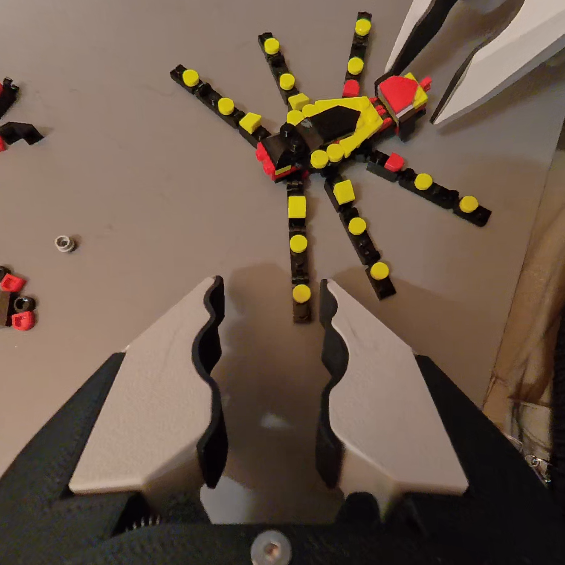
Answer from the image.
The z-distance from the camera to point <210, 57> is 205 mm.
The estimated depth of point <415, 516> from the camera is 56 mm.
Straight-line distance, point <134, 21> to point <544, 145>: 236 mm.
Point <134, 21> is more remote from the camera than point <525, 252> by 37 mm.
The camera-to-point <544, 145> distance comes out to 194 mm.
